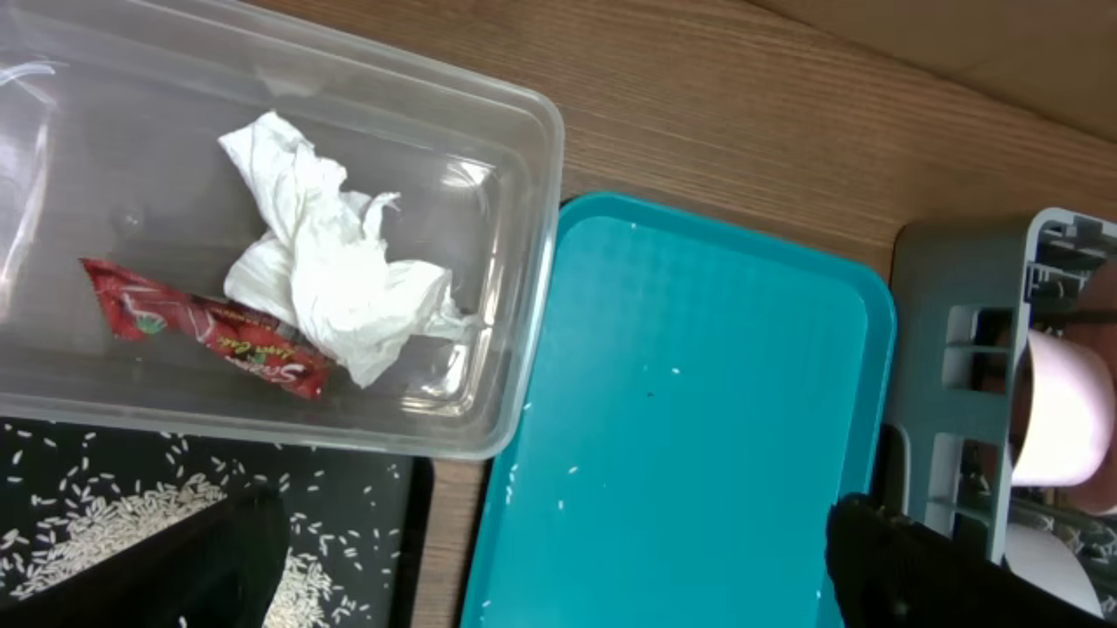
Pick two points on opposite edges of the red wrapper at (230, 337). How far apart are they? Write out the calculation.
Actual size ≈ 12.9 cm
Opposite edges: (97, 294), (328, 369)
Apparent size = √((328 − 97)² + (369 − 294)²) = 243 px
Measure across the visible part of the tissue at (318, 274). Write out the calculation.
Actual size ≈ 8.7 cm
Opposite edges: (287, 321), (371, 197)
Apparent size = √((371 − 287)² + (321 − 197)²) = 150 px
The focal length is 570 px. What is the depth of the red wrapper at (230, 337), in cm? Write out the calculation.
Depth = focal length × actual size / apparent size = 570 × 12.9 / 243 = 30.3 cm
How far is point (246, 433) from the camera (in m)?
0.253
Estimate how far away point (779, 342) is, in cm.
43.9
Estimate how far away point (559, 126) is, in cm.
28.5
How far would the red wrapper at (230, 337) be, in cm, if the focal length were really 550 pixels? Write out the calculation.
Depth = focal length × actual size / apparent size = 550 × 12.9 / 243 = 29.2 cm
